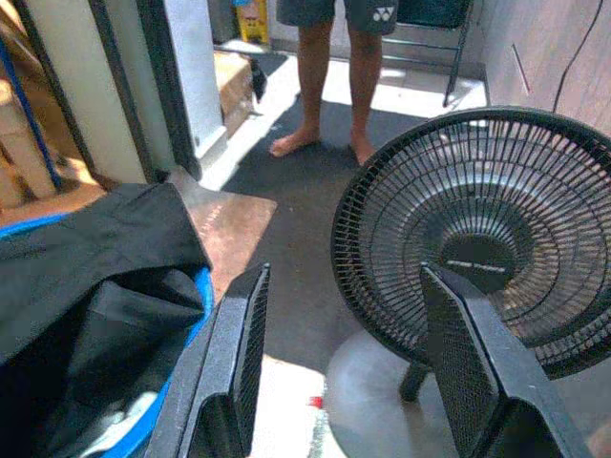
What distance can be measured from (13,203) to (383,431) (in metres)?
1.183

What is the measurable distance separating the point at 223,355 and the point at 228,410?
0.010 metres

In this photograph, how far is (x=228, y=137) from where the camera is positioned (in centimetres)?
140.0

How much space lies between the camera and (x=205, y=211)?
1.117m

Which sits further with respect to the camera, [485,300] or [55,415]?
[55,415]

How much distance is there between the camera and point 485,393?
71 mm

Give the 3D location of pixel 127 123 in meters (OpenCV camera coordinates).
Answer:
(-0.449, -0.256, 0.963)

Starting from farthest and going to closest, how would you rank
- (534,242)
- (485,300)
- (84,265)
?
(534,242) → (84,265) → (485,300)

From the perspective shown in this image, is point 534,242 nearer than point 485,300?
No

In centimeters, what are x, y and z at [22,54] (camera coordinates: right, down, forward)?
(-76.0, -45.7, 102.6)

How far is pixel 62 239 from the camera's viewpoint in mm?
310

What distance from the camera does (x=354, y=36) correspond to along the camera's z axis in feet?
3.739

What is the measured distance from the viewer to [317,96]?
4.267 ft

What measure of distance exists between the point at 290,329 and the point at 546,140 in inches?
25.41

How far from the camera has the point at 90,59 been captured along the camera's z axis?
2.945 ft

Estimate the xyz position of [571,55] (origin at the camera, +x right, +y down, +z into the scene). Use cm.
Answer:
(59.7, -38.2, 86.1)

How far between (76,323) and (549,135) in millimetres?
439

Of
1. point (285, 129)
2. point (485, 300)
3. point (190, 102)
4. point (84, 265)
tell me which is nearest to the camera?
point (485, 300)

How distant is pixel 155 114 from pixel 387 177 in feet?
2.707

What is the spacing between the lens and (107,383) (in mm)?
289

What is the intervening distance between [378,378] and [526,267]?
0.461 metres

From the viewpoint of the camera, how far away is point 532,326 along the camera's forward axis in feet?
1.455

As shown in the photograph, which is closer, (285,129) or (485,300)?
(485,300)
